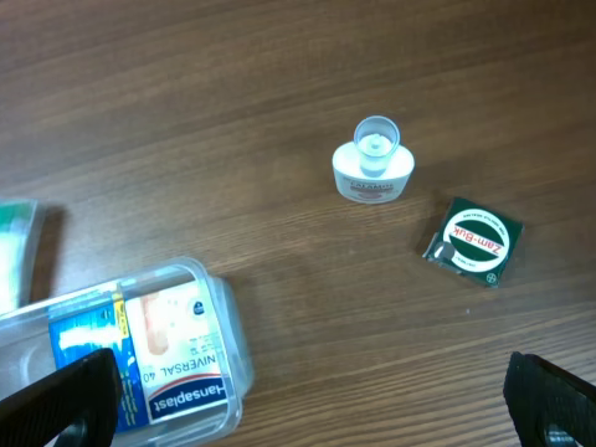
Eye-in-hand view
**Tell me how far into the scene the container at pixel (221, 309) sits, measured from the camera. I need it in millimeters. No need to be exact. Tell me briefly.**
I'd say 375 millimeters.

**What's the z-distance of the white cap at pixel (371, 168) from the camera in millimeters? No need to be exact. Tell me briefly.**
About 290 millimeters from the camera.

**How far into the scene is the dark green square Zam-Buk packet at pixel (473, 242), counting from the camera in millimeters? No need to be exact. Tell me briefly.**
Close to 348 millimeters.

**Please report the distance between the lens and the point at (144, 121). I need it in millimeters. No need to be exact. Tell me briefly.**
447 millimeters, roughly.

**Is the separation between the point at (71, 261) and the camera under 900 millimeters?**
yes

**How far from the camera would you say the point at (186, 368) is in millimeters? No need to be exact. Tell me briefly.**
Maybe 347 millimeters.

